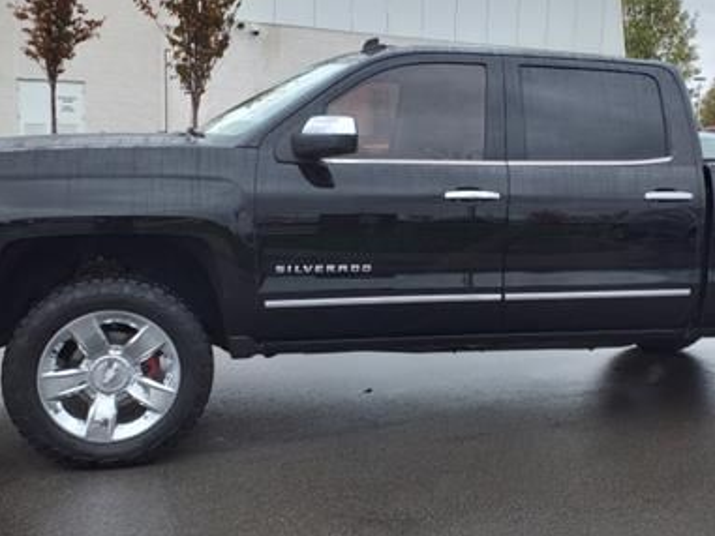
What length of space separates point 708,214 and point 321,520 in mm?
2558

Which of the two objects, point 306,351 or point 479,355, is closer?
point 306,351

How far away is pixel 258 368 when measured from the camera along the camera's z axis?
20.8 feet

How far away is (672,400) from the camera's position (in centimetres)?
566

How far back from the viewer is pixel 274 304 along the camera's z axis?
4514 millimetres

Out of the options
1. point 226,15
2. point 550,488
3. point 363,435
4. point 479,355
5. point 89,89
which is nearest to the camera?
point 550,488

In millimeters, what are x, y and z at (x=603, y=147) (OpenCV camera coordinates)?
(1278, -630, 4839)

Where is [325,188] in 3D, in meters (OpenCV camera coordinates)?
(-0.15, -0.37, 4.46)

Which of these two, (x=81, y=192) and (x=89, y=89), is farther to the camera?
(x=89, y=89)

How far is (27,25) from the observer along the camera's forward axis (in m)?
28.4

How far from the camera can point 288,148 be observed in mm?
4450

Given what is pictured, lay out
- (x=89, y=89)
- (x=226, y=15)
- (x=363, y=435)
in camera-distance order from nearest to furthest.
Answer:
(x=363, y=435), (x=226, y=15), (x=89, y=89)

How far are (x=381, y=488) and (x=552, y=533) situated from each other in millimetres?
847

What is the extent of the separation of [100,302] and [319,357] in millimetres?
2484

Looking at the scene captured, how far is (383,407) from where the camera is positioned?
552cm

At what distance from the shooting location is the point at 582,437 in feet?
16.3

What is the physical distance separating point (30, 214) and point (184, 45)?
1363 cm

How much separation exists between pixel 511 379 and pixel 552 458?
146 centimetres

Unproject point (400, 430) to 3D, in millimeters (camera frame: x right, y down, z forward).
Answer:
(234, 867, 5113)

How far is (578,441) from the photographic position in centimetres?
490

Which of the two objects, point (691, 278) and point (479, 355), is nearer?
point (691, 278)

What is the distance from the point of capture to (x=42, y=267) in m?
4.65

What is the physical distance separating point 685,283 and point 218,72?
24279mm
